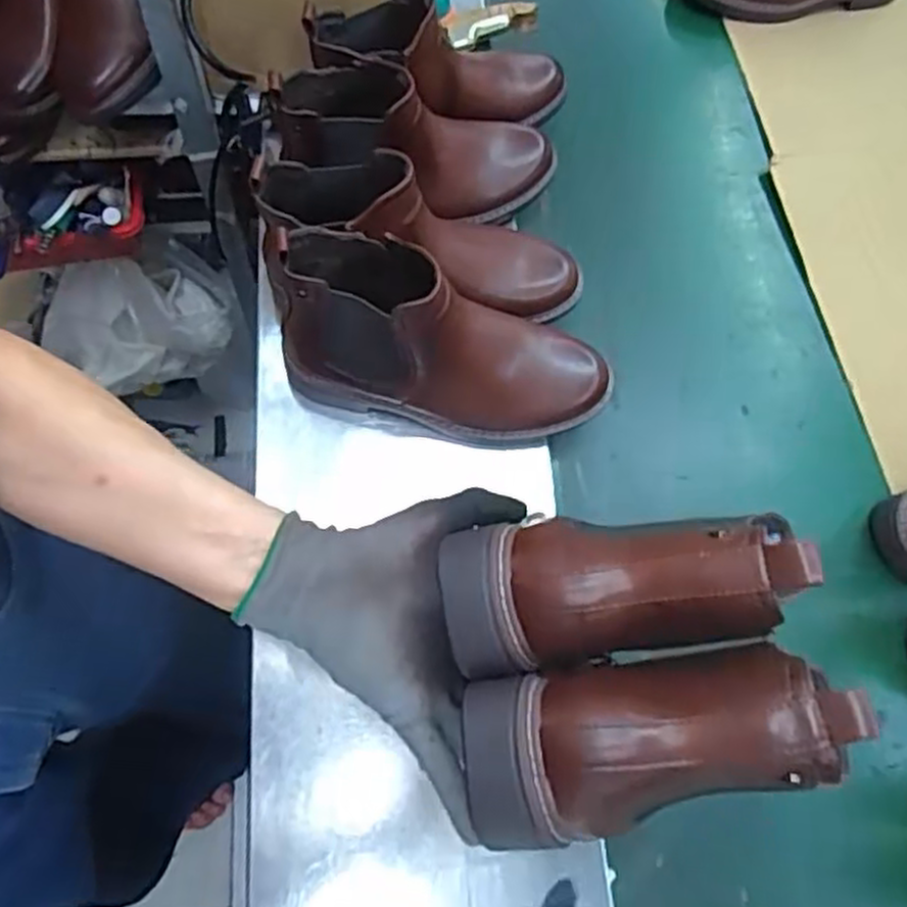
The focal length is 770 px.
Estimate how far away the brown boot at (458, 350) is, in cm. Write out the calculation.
Edge pixels: (274, 304), (611, 385)
Actual size ≈ 25.2 cm
Size in pixels = sqrt((611 - 274)^2 + (385 - 304)^2) = 347 px
Distance from the camera = focal length * actual size / size in pixels = 770 * 25.2 / 347 = 55.9 cm
